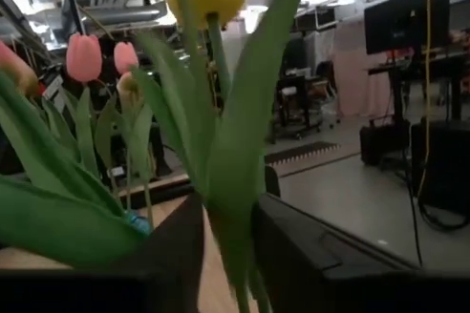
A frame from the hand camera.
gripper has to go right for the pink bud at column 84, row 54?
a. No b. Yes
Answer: a
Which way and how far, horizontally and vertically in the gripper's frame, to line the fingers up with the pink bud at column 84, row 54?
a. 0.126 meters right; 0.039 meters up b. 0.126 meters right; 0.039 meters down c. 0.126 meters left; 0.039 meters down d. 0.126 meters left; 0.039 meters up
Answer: d
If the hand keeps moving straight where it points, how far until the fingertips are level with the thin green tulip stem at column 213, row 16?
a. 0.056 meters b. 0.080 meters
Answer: a
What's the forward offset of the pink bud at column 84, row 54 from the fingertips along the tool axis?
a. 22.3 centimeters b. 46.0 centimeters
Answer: a
